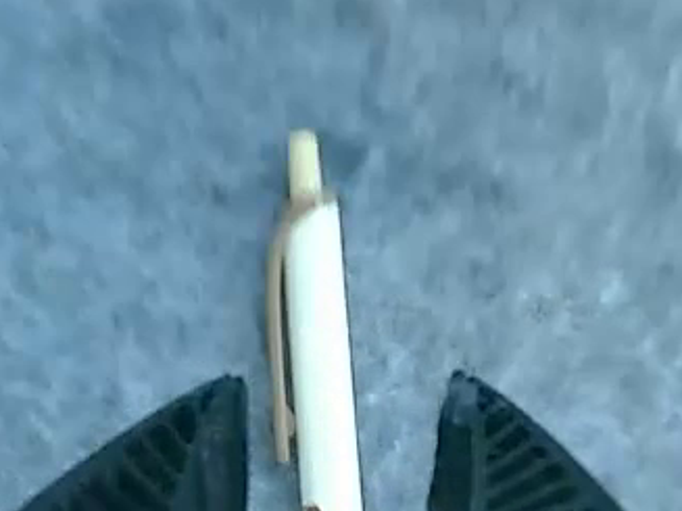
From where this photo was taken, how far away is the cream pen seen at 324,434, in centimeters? 16.5cm.
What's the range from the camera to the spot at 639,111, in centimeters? 17.2cm.
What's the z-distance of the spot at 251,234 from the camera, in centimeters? 17.2cm.
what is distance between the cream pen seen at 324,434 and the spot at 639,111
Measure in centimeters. 8.1cm.
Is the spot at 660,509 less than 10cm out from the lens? No.
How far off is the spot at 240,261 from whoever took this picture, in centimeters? 17.2cm.
